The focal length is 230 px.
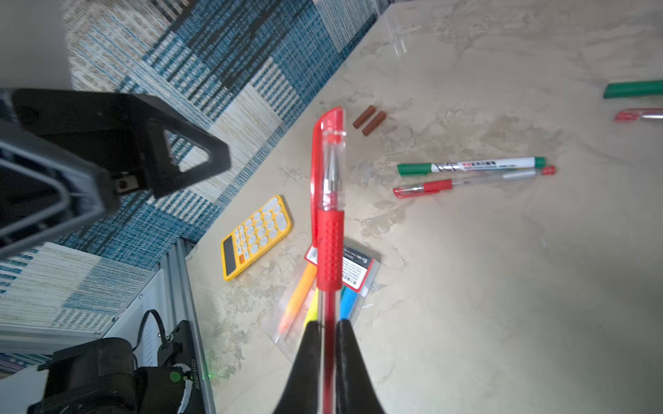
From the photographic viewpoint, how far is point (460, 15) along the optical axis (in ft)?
1.261

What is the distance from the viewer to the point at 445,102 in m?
0.321

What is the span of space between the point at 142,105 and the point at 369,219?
0.797 feet

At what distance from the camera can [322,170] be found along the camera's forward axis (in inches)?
3.55

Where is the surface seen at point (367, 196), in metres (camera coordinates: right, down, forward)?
(0.055, -0.009, 0.320)

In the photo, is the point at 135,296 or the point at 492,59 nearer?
the point at 492,59

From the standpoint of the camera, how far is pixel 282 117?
1.867ft

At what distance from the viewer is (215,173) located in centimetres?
14.3

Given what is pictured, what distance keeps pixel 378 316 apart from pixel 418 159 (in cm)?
18.5

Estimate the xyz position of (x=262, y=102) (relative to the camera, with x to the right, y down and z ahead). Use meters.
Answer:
(-0.148, -0.214, 0.529)

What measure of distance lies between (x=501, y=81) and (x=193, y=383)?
21.76 inches

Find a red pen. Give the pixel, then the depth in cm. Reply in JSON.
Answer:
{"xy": [328, 215], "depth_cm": 8.9}

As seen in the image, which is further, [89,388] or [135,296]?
[135,296]

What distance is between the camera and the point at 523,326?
183mm

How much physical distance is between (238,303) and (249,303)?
0.081ft

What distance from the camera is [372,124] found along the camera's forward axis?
0.366 metres

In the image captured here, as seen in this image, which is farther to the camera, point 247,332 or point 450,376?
point 247,332

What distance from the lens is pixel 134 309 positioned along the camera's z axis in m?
0.518
